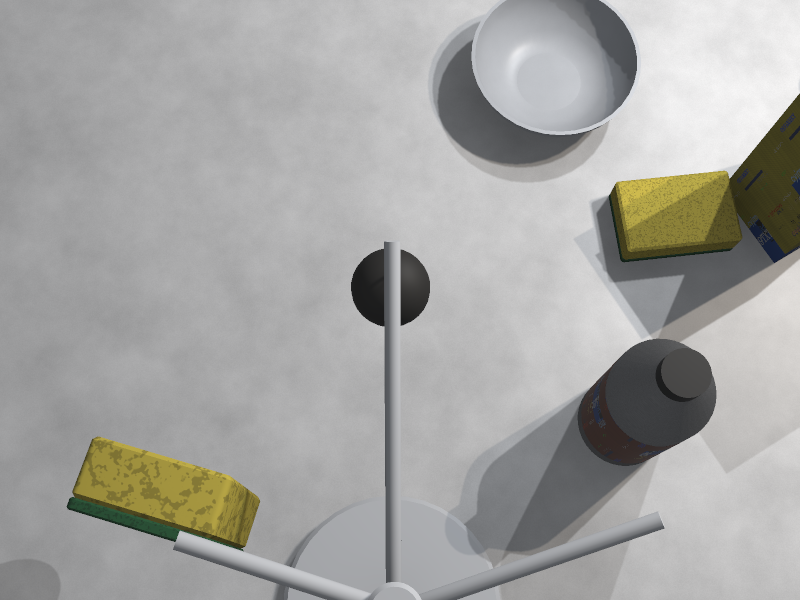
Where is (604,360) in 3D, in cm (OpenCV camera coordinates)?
(15.6, 4.6, 76.4)

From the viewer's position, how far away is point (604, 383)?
2.176 feet

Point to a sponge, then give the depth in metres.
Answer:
(674, 216), 0.769 metres

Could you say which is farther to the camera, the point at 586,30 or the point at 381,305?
the point at 586,30

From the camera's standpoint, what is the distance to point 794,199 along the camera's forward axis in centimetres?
71.7

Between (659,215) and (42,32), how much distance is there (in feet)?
1.730

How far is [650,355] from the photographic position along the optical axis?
2.052 ft

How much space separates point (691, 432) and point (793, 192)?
0.206 m

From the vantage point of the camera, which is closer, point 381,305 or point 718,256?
point 381,305

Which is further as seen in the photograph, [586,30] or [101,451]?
[586,30]

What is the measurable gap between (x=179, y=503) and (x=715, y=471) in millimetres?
435

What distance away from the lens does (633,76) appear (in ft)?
2.594

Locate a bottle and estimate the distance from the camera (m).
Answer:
(647, 402), 0.615 m

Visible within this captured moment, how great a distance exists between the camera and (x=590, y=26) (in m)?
0.824

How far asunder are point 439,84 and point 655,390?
1.127 ft

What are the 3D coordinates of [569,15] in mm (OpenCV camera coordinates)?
(140, -234, 826)

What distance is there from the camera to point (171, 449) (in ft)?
2.433

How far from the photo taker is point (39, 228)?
0.789 metres

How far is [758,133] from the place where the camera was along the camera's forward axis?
82.0 centimetres
